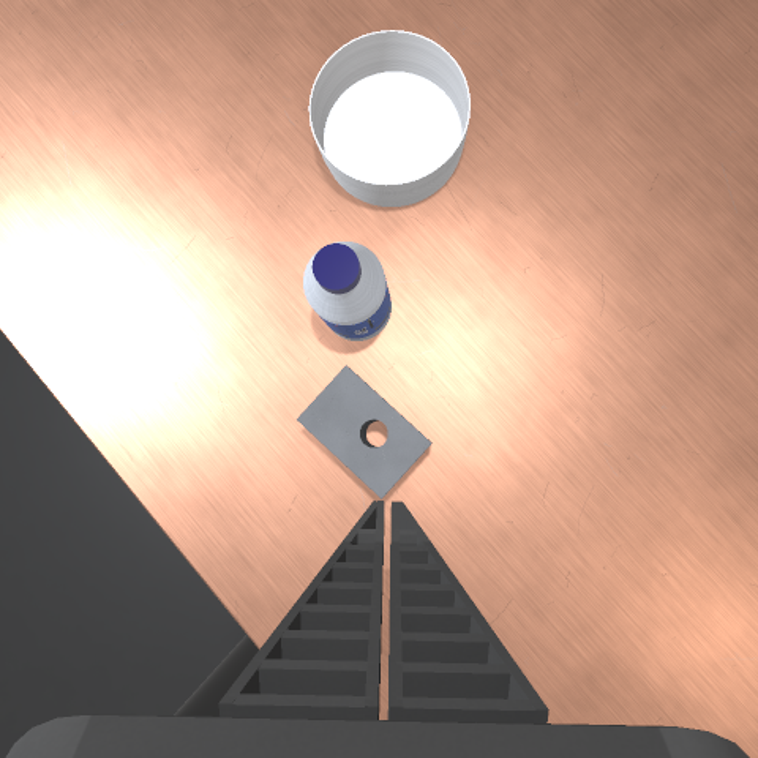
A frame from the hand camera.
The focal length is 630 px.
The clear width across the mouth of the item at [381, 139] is 12.2 cm.
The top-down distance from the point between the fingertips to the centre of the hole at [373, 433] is 3.7 cm.
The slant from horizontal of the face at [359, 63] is 87°.
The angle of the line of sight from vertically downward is 7°.
